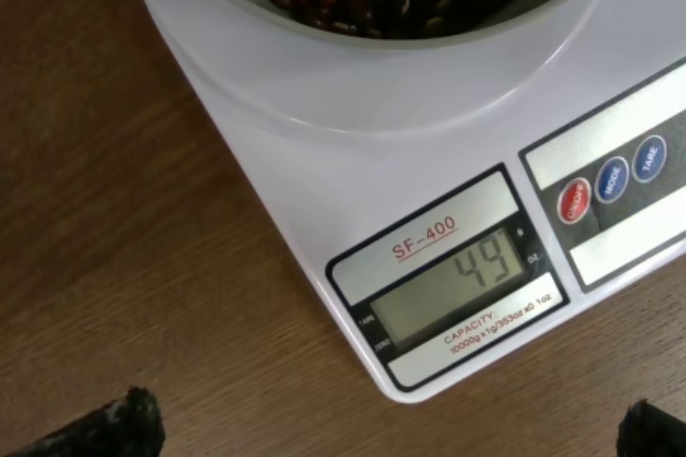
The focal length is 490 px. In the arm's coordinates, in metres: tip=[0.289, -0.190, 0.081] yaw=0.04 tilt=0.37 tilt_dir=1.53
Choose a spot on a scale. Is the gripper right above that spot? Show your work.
Scale: pixel (491, 167)
Where the gripper would land: (390, 333)
Gap right in the picture ≈ 0.032 m
Gap up in the picture ≈ 0.056 m
Picture right, in the arm's axes = (cos(yaw), sin(yaw)) = (cos(0.04), sin(0.04)) = (0.999, 0.040)
Picture up, in the arm's axes = (-sin(yaw), cos(yaw)) = (-0.040, 0.999)
Move = gap right × picture right + gap up × picture up = 0.032 × (0.999, 0.040) + 0.056 × (-0.040, 0.999) = (0.030, 0.057) m
Goal = tip + move = (0.289, -0.190) + (0.030, 0.057) = (0.319, -0.133) m
Distance to move = √(0.030² + 0.057²) = 0.064 m
Lined up (within 0.02 m)? 0.064 ≥ 0.02, so no
